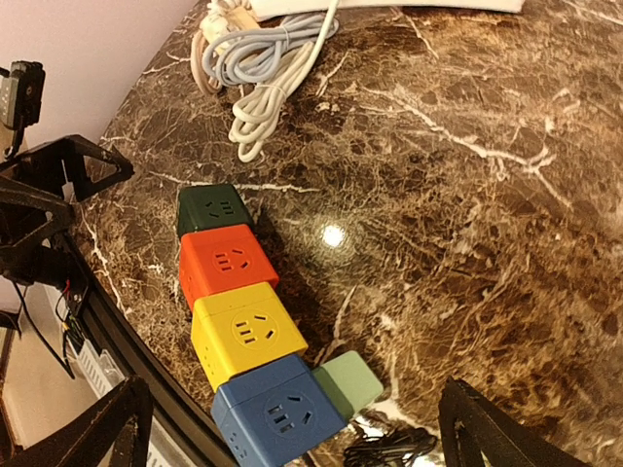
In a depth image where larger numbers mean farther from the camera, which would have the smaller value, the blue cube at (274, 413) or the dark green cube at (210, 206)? the blue cube
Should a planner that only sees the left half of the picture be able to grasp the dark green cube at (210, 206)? yes
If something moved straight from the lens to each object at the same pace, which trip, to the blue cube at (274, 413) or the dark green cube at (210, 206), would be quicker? the blue cube
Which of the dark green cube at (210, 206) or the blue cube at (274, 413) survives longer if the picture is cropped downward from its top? the blue cube
